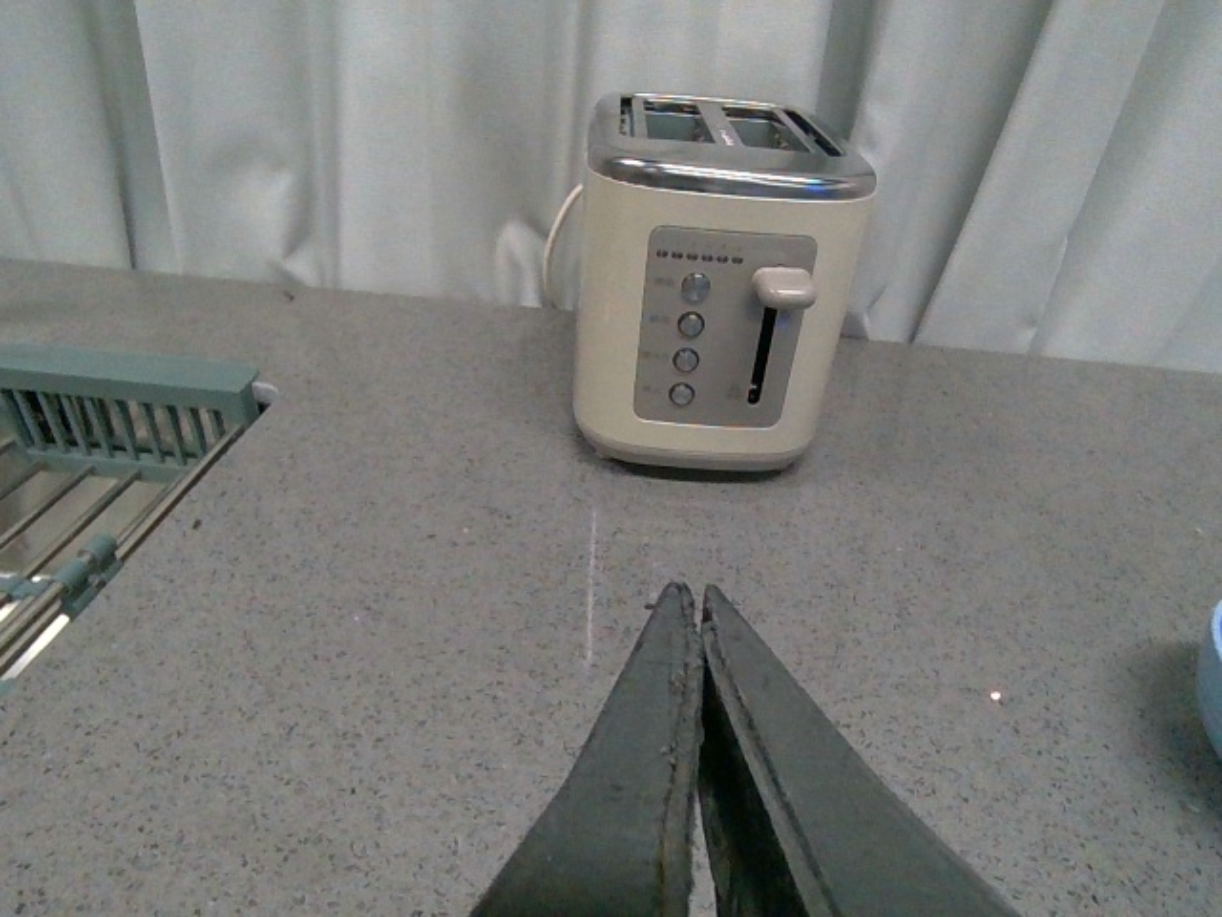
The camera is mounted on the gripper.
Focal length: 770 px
### Rotate the picture 90 degrees anticlockwise: which edge, bottom or top, is the dish rack at <107, 434> now closer to?
bottom

### Does the part of the blue bowl at <1211, 650> lie within pixel columns width / 2 to width?
yes

### One statement says the dish rack at <107, 434> is right of the image centre; another says it is left. Which should be rejected, the first or the second?
the first

